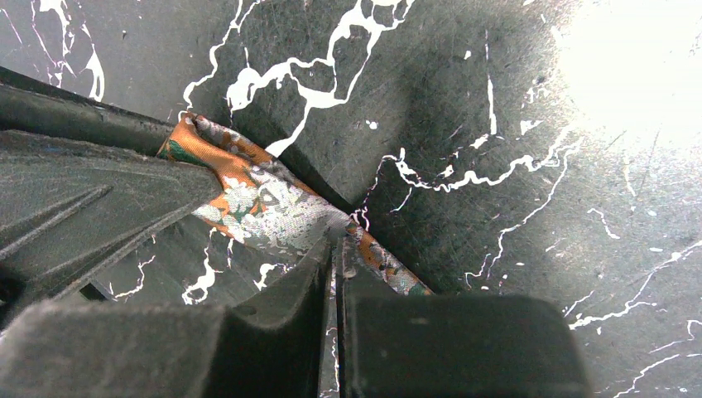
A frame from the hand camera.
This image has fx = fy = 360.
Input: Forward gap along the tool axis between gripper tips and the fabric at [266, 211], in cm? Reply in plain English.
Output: Measured along the approach axis, the fingertips are short of the fabric at [266, 211] by 0.6 cm.
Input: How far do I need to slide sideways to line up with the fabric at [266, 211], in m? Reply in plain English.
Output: To be in line with the fabric at [266, 211], the fingertips should slide 0.026 m to the left.
